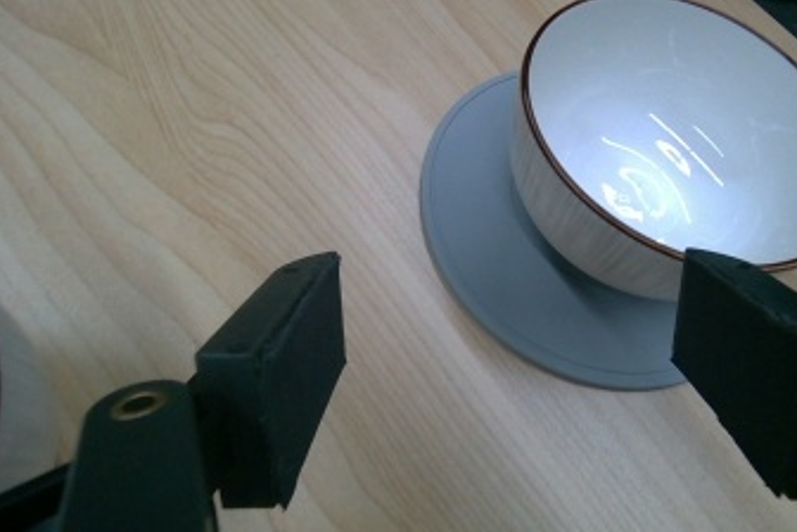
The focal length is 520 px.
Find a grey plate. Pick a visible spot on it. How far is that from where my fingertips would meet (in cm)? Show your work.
Where the fingertips would meet: at (509, 276), depth ≈ 11.2 cm
Grey plate: at (589, 331), depth ≈ 19.8 cm
Forward = object depth - fingertip depth = 19.8 - 11.2 = 8.6 cm
Right of the fingertips ≈ 3.7 cm
Down from the fingertips ≈ 2.6 cm
Total distance = √(forward² + right² + down²) = √(8.6² + 3.7² + 2.6²) = 9.7 cm
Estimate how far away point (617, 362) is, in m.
0.194
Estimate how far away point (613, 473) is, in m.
0.180
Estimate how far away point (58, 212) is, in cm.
18.3
